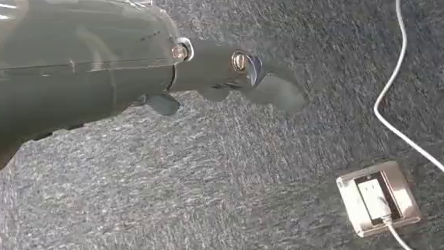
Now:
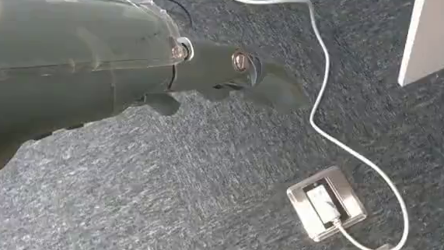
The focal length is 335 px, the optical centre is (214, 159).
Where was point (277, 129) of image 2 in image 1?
[335, 113]
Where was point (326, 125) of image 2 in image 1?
[391, 117]
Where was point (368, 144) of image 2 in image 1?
[434, 143]
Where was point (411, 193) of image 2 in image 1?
out of view
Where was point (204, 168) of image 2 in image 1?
[252, 143]
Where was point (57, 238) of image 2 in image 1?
[96, 191]
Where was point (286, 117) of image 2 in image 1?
[347, 102]
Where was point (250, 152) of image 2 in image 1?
[303, 133]
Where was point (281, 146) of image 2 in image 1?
[338, 132]
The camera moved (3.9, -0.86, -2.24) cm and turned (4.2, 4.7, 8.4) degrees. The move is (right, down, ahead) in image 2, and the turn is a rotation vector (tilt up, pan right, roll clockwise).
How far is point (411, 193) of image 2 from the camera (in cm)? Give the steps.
In image 1: out of view, so can't triangulate
Depth by eye: about 58.3 cm
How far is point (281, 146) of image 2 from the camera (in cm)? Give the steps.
In image 1: (338, 132)
Lens distortion: small
With the camera's turn undone = (338, 132) rotated by (-4.2, -4.7, -8.4) degrees = (304, 142)
Parallax in x = 304 - 281 = 23 px
Pixels from centre = 304 - 214 = 90 px
Depth = (focal length * move right - pixels from centre * move ahead) / parallax = (335 * 3.9 - 90 * (-2.24)) / 23 = (1306.5 - (-201.6)) / 23 = 1508.1 / 23 = 65.6 cm
